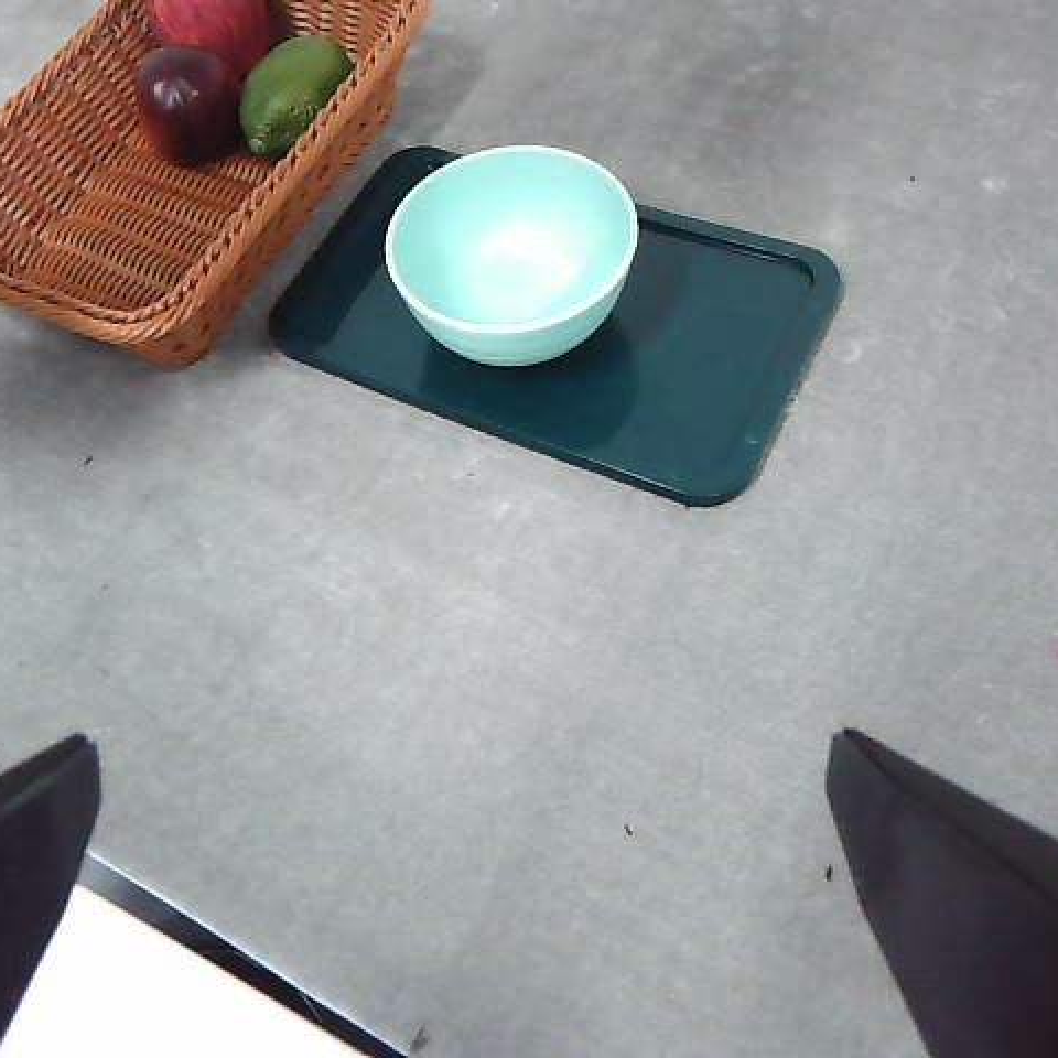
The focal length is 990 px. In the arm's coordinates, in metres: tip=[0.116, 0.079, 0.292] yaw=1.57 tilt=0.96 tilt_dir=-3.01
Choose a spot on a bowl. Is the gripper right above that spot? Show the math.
Bowl: at (512, 247)
Where the gripper would land: (597, 1033)
Offset right in the image: about -0.018 m
Offset up in the image: about 0.358 m
Image right, in the arm's axes = (cos(yaw), sin(yaw)) = (cos(1.57), sin(1.57)) = (0.001, 1.000)
Image up, in the arm's axes = (-sin(yaw), cos(yaw)) = (-1.000, 0.001)
Move = offset right * image right + offset up * image up = -0.018 * (0.001, 1.000) + 0.358 * (-1.000, 0.001) = (-0.358, -0.018) m
New position = tip + move = (0.116, 0.079) + (-0.358, -0.018) = (-0.242, 0.061) m
Distance to move = sqrt((-0.358)^2 + (-0.018)^2) = 0.358 m
Lined up (within 0.02 m)? 0.358 >= 0.02, so no
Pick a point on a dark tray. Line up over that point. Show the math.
Dark tray: at (673, 397)
Where the gripper would land: (597, 1033)
Offset right in the image: about 0.055 m
Offset up in the image: about 0.271 m
Image right, in the arm's axes = (cos(yaw), sin(yaw)) = (cos(1.57), sin(1.57)) = (0.001, 1.000)
Image up, in the arm's axes = (-sin(yaw), cos(yaw)) = (-1.000, 0.001)
Move = offset right * image right + offset up * image up = 0.055 * (0.001, 1.000) + 0.271 * (-1.000, 0.001) = (-0.271, 0.055) m
New position = tip + move = (0.116, 0.079) + (-0.271, 0.055) = (-0.155, 0.134) m
Distance to move = sqrt((-0.271)^2 + 0.055^2) = 0.277 m
Lined up before the move (within 0.02 m)? 0.277 >= 0.02, so no
